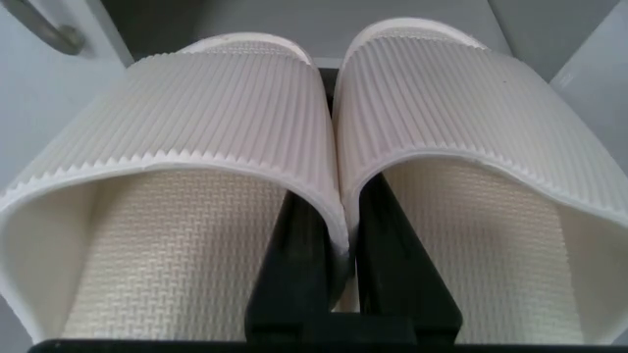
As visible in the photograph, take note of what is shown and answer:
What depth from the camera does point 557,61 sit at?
17.51 inches

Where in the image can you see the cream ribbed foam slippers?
(216, 118)

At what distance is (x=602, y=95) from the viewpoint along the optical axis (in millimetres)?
493

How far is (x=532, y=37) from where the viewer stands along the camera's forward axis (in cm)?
41.9

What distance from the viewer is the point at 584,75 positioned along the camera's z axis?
1.521ft

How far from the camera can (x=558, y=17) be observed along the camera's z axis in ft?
1.299

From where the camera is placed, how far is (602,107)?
51.1 centimetres
